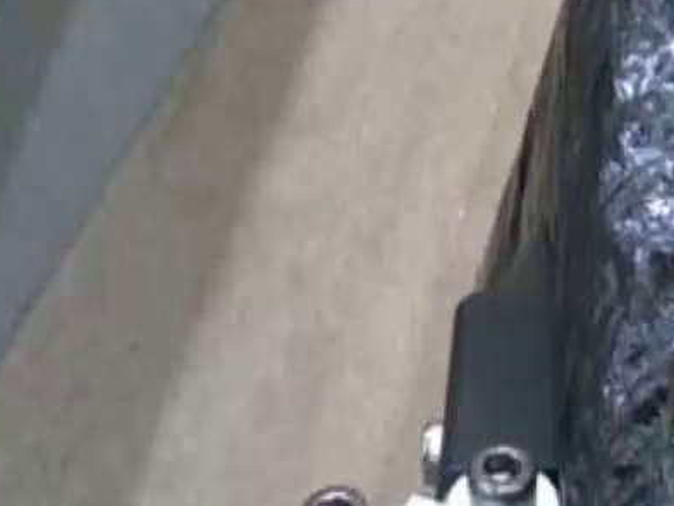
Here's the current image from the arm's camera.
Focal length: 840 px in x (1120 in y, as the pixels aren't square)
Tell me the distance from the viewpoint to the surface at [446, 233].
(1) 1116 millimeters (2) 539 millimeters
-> 2
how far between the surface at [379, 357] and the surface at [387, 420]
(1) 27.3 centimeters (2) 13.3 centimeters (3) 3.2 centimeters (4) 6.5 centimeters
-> 3
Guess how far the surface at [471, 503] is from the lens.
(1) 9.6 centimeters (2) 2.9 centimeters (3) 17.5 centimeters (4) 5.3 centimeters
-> 1
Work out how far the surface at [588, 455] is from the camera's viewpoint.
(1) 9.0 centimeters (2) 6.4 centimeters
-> 1
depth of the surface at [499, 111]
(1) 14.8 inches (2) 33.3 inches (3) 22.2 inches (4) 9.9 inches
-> 3
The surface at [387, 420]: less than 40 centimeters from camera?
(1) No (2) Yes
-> 1
